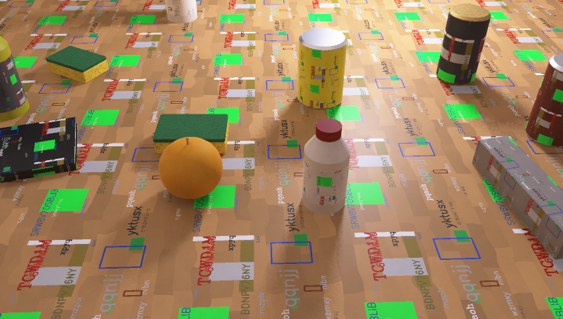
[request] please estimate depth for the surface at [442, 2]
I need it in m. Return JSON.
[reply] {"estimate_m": 1.196}
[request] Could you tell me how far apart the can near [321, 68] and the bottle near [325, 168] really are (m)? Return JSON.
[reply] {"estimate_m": 0.237}
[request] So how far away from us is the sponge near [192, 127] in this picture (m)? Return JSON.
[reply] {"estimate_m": 0.745}
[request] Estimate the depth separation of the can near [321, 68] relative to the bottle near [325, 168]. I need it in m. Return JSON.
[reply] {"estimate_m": 0.184}
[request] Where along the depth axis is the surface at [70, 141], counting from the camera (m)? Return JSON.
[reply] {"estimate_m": 0.742}
